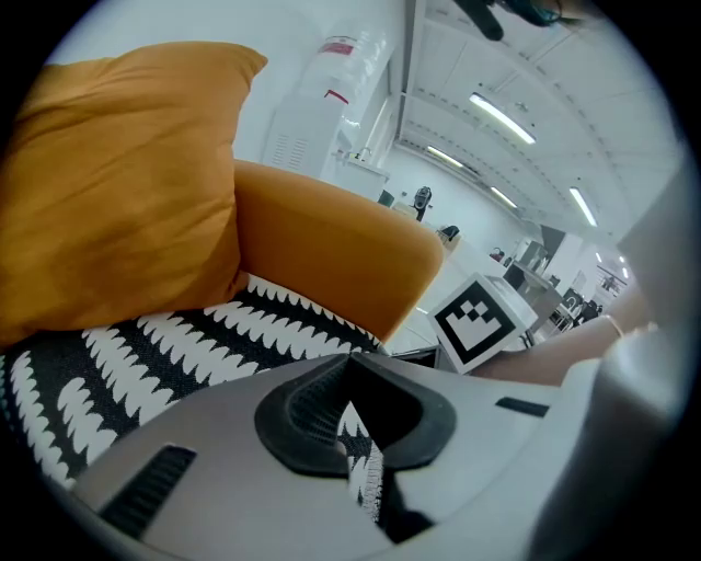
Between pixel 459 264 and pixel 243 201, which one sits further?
pixel 459 264

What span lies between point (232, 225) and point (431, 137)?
5.541 m

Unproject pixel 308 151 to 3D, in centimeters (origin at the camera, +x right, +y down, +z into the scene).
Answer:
(-14.7, -45.7, 50.8)

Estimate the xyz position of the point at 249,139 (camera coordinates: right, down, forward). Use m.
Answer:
(-0.362, -0.501, 0.442)

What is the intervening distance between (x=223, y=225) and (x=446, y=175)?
19.189 feet

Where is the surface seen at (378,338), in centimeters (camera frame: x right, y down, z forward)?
(4.6, 9.5, 24.5)

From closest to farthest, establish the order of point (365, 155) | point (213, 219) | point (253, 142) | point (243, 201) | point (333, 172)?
point (213, 219), point (243, 201), point (253, 142), point (333, 172), point (365, 155)

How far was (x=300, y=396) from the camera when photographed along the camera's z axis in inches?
2.50

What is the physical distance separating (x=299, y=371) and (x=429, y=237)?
0.663ft

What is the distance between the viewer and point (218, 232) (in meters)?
0.145

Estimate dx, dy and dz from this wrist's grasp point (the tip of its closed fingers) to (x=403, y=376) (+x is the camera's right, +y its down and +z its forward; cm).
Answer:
(2.0, -0.3, -3.6)

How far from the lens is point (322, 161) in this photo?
0.520 meters

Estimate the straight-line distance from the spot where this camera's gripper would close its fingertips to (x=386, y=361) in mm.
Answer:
22

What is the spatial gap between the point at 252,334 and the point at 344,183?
5.281 feet

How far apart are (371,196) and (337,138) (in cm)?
103.8

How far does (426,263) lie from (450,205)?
18.627 ft

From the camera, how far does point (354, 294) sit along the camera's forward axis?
0.709ft

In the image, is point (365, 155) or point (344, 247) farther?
point (365, 155)

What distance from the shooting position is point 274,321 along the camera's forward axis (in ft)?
0.623

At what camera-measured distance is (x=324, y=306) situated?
232 mm

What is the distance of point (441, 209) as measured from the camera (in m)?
4.527

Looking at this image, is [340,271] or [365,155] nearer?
[340,271]

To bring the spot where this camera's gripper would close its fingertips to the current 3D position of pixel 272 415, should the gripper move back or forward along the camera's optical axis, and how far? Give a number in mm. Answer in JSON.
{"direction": "back", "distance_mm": 63}

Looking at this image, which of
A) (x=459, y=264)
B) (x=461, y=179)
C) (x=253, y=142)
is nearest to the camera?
(x=253, y=142)

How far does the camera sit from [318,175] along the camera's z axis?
1.787 ft

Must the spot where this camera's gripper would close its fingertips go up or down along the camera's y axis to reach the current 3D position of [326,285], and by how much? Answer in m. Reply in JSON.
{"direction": "up", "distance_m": 0.042}

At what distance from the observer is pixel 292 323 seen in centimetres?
19.7
